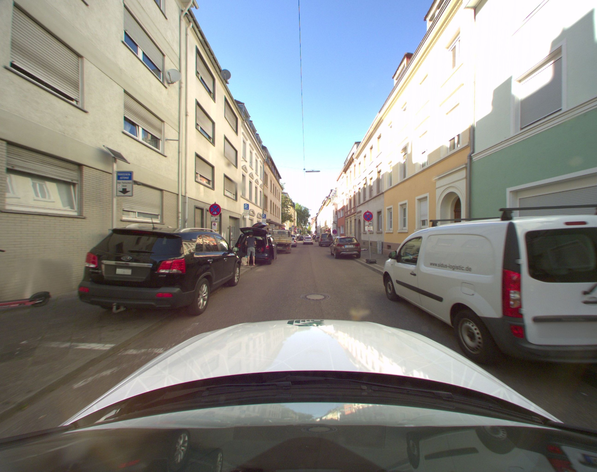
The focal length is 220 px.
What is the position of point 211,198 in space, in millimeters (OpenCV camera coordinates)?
(-5602, -2210, 13701)

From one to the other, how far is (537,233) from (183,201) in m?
11.7

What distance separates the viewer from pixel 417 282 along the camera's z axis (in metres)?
4.07

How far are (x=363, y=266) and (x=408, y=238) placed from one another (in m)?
7.02

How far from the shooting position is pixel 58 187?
21.4 ft

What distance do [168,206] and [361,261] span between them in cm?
1041

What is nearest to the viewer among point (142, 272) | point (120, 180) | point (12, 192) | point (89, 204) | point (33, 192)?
point (142, 272)

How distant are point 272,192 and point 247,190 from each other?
51.0ft

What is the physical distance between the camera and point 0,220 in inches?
170

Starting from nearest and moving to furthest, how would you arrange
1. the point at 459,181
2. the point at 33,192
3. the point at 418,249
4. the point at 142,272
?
1. the point at 142,272
2. the point at 418,249
3. the point at 33,192
4. the point at 459,181

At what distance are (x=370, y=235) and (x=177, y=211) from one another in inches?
652

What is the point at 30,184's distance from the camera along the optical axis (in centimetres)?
509

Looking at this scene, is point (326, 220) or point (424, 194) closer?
point (424, 194)

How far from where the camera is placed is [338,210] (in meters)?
42.4

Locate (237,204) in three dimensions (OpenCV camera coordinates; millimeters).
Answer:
(-5537, -2542, 19056)

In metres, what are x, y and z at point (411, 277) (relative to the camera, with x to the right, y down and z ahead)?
(2.09, 0.81, 4.30)

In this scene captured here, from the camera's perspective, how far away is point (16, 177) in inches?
188

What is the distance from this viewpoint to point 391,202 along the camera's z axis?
15.9 meters

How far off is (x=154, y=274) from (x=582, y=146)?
29.8 ft

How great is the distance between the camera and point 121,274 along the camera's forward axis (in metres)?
3.67

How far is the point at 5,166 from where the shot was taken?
4.39m

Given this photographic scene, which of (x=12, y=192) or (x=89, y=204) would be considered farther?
(x=89, y=204)

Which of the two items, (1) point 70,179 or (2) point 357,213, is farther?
(2) point 357,213
